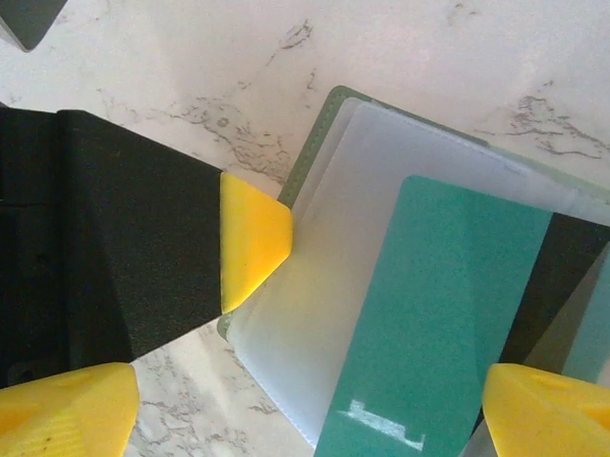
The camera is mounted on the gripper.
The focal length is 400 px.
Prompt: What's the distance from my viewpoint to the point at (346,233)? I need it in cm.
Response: The point at (346,233) has a depth from the camera of 12.7 cm.

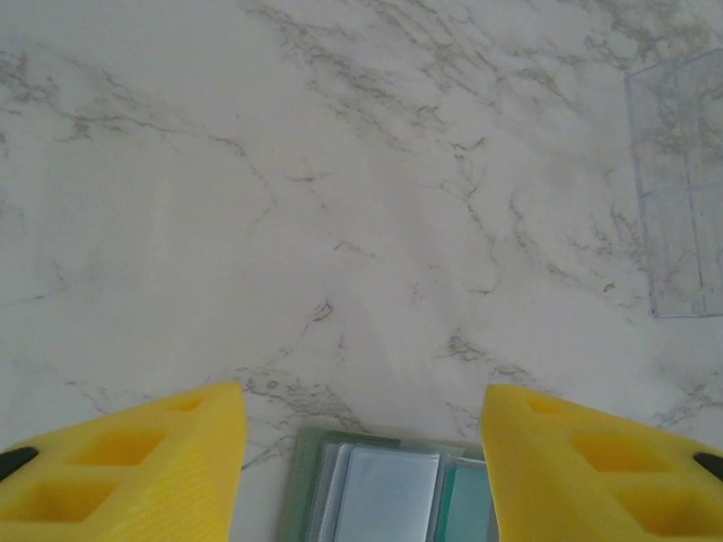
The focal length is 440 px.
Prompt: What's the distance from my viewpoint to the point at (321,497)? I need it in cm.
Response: The point at (321,497) has a depth from the camera of 21.0 cm.

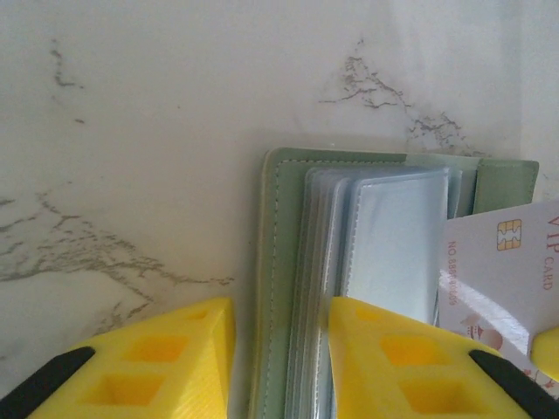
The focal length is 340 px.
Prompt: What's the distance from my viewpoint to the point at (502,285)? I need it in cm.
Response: The point at (502,285) has a depth from the camera of 12.9 cm.

